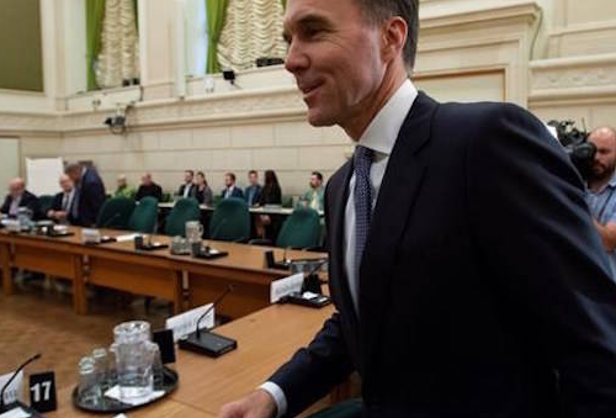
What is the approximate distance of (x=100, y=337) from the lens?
14.0ft

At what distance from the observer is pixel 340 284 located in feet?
3.07

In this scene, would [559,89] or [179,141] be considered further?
[179,141]

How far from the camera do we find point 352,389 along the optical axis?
2.24 meters

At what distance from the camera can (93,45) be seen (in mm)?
11861

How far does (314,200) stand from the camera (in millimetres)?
7576

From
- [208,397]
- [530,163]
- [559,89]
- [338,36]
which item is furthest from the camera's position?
[559,89]

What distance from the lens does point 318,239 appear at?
4.33m

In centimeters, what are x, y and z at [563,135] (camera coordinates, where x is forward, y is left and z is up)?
(243, -123, 36)

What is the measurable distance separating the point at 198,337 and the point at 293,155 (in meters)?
6.81

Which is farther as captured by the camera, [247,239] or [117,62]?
[117,62]

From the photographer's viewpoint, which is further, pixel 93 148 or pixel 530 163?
pixel 93 148

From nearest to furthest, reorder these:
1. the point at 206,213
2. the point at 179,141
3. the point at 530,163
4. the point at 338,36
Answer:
the point at 530,163
the point at 338,36
the point at 206,213
the point at 179,141

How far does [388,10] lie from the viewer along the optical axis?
912 mm

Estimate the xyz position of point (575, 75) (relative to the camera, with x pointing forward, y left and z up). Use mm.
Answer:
(6014, -3189, 1584)

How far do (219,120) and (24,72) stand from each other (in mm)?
5180

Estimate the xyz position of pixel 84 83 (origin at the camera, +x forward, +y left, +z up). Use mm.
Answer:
(12221, 4992, 2814)

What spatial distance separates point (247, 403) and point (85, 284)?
437cm

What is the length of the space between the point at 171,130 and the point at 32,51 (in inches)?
164

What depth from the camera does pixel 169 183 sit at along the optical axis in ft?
33.7

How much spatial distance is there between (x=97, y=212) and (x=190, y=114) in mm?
3703

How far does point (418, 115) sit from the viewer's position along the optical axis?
83 cm

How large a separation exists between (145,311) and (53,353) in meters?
1.10
